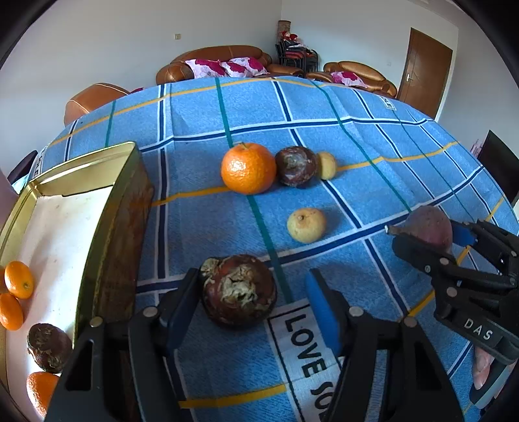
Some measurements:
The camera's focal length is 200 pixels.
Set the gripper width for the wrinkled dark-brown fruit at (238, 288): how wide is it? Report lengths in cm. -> I'd put it at 4.0 cm.
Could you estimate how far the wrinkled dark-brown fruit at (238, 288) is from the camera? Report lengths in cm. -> 9.2 cm from the camera.
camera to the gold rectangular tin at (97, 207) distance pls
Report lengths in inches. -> 6.0 in from the camera.
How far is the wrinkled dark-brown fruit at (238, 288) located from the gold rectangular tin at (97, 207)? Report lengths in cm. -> That's roughly 16.7 cm.
